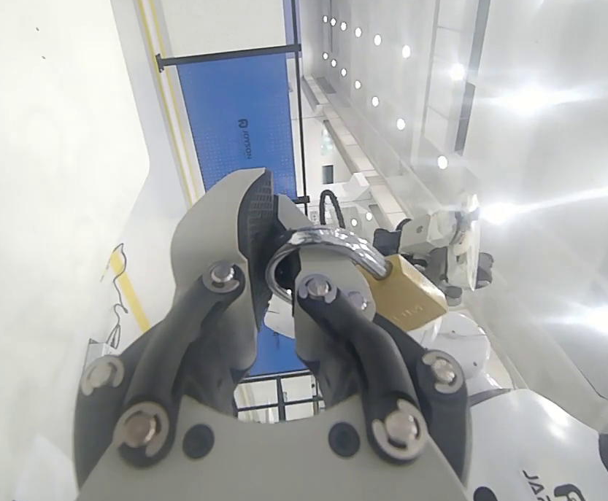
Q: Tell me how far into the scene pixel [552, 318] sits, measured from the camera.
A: Close to 4921 millimetres.
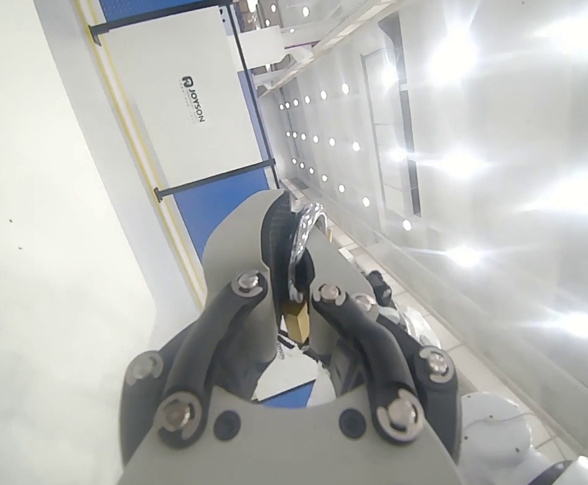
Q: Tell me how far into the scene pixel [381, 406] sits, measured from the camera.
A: Close to 64 millimetres.
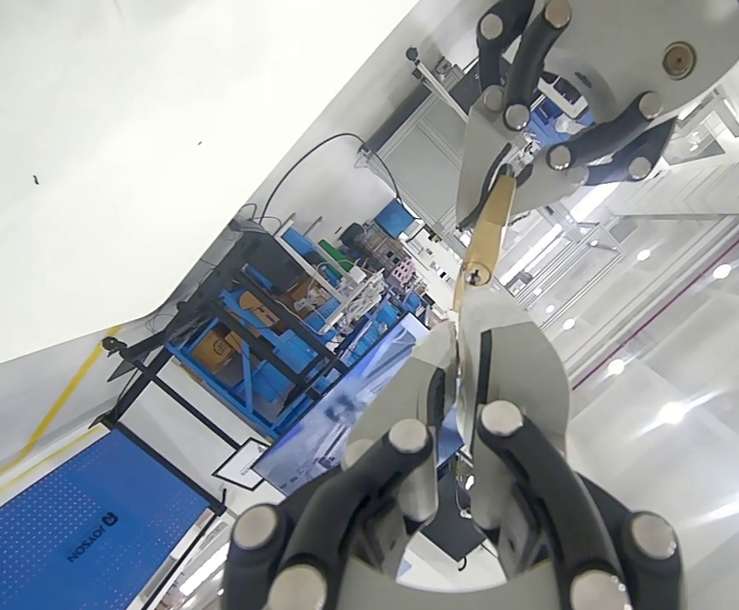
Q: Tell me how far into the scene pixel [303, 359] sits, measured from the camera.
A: Close to 2568 millimetres.
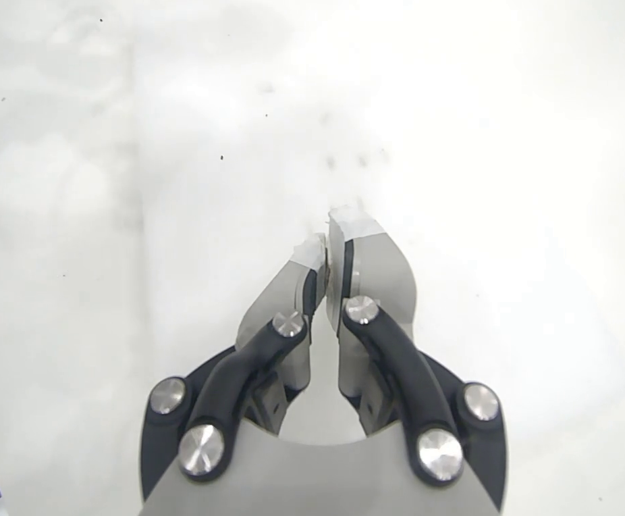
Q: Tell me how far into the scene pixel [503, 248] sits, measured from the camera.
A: Close to 184 millimetres.
